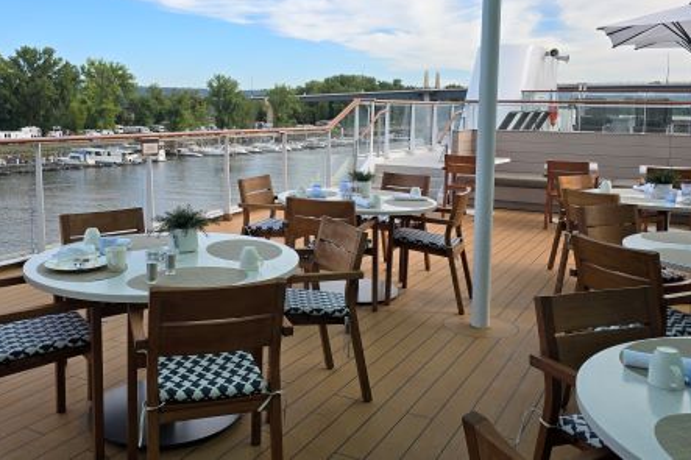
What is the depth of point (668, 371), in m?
1.503
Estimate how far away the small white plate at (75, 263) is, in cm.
248.0
